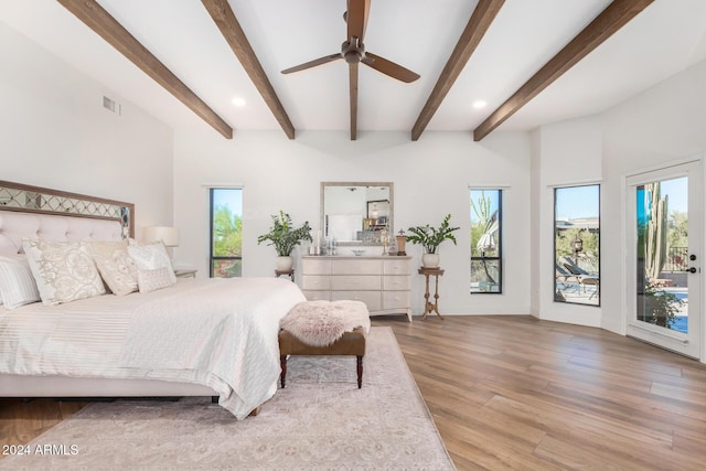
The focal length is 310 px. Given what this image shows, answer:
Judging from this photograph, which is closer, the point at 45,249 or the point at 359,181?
the point at 45,249

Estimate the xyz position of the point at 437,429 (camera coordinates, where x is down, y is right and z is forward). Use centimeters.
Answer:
(119, 52, 190)

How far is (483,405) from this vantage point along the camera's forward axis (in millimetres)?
2191

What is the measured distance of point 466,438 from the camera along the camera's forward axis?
1836mm

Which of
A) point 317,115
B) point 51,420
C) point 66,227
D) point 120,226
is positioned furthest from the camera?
point 317,115

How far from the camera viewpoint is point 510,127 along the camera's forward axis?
191 inches

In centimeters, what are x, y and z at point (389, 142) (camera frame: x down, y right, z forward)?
(-153, 61, 508)

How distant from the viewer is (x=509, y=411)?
211cm

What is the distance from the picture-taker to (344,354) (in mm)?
2326

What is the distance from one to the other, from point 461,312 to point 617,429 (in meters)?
3.06

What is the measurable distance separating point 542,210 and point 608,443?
143 inches

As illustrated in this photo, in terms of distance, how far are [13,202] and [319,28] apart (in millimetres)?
2936

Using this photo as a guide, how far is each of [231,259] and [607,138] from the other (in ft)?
19.1

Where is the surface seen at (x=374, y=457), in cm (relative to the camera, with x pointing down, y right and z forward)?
(119, 12, 166)

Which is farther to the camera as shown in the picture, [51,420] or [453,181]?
[453,181]

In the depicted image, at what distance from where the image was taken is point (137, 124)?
4.11 metres

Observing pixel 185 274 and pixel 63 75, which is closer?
pixel 63 75

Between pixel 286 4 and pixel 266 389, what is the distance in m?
2.79

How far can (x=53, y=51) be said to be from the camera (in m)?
2.91

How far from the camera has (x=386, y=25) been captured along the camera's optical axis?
2596mm

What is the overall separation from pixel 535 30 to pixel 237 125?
4.00m

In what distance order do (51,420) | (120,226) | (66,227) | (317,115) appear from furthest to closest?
(317,115) > (120,226) > (66,227) > (51,420)

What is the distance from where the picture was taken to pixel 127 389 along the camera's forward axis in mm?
2008
